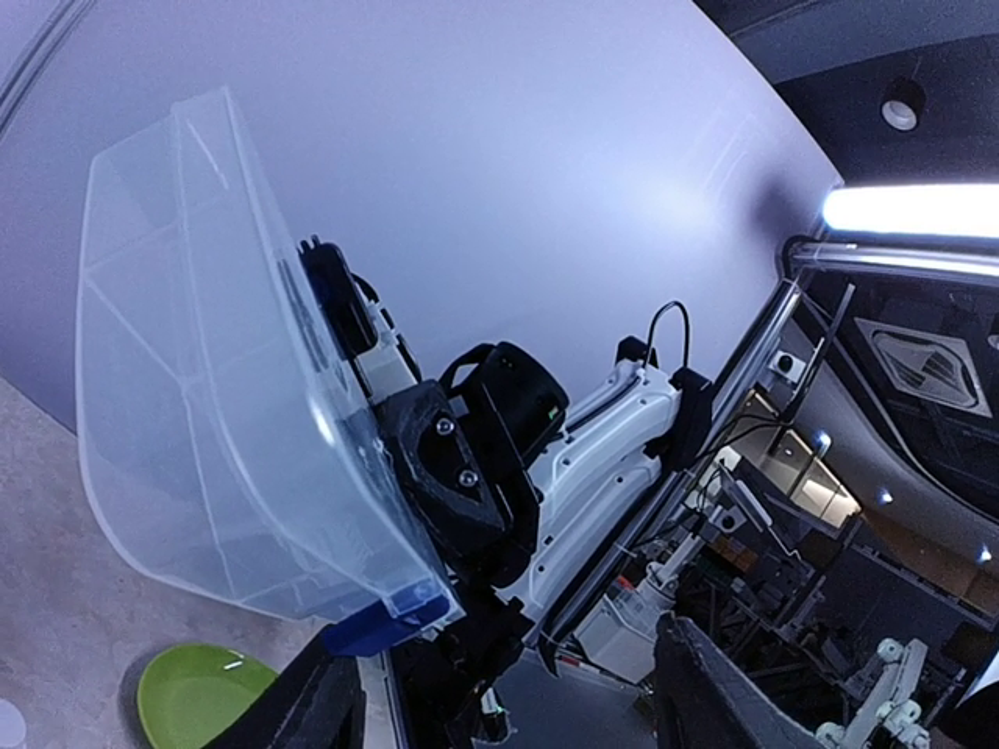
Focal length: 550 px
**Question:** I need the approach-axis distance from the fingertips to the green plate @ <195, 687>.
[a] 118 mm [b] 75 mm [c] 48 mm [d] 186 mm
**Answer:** a

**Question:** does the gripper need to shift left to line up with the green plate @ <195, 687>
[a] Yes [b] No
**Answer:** a

